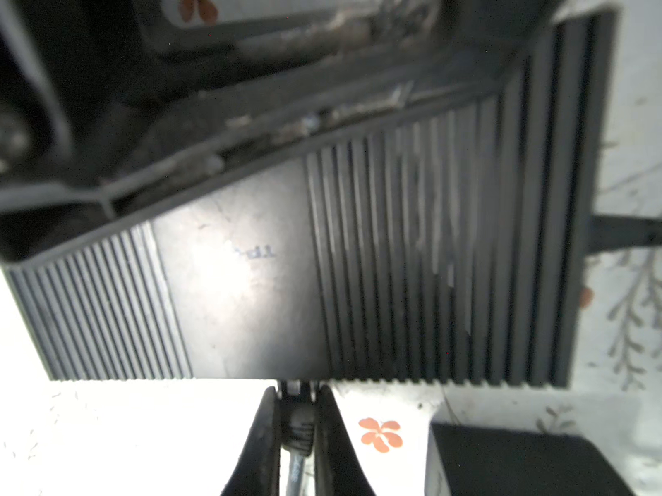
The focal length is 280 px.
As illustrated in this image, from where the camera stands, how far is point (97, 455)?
128 mm

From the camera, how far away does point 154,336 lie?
67 millimetres

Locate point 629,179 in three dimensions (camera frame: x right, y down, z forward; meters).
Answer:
(0.073, -0.016, 0.078)

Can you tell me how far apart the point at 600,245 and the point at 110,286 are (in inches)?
4.84

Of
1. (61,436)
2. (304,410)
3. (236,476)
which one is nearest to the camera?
(236,476)

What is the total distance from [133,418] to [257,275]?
0.378ft

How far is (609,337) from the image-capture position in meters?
0.09

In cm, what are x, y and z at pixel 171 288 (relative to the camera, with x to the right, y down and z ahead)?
(-3.8, 0.9, 6.3)

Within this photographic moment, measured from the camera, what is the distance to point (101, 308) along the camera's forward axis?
6.6 cm

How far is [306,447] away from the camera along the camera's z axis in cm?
8.3

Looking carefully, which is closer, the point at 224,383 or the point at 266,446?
the point at 266,446

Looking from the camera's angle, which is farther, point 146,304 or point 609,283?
point 609,283

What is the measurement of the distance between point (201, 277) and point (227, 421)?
0.270 ft

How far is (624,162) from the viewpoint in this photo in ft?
0.25

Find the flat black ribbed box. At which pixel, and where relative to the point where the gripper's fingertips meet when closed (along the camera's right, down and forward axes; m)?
(243,301), offset (-0.008, -0.037, -0.033)

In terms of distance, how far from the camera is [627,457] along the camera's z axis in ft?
0.34

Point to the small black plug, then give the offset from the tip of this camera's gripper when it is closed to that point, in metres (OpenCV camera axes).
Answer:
(297, 423), offset (0.002, -0.001, -0.013)

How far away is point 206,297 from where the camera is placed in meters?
0.06
